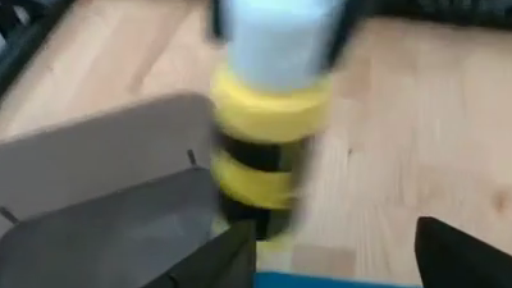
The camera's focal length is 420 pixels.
wrist view, how much up or down to line the jaws with the yellow-banded paint bottle at pixel (x=279, y=1)? Answer: Up: 5.7 centimeters.
Which side of the fingers is the yellow-banded paint bottle at pixel (x=279, y=1) on, and how far over? Answer: Left: 1.4 centimeters.
Find the depth of the yellow-banded paint bottle at pixel (x=279, y=1). Answer: 9.3 centimeters.
